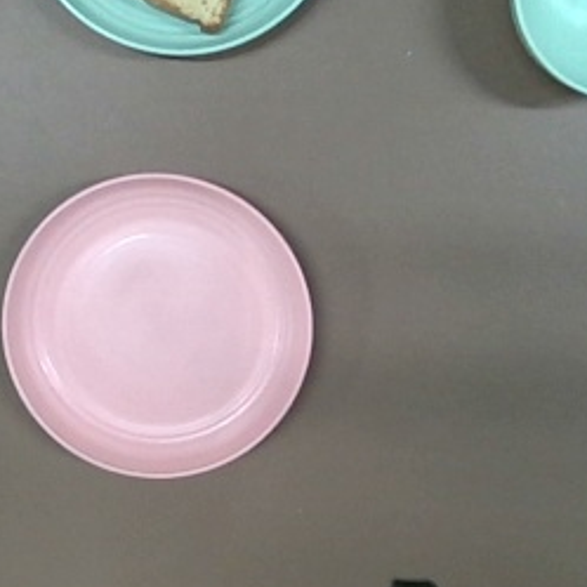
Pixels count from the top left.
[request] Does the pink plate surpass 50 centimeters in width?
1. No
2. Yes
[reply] 1
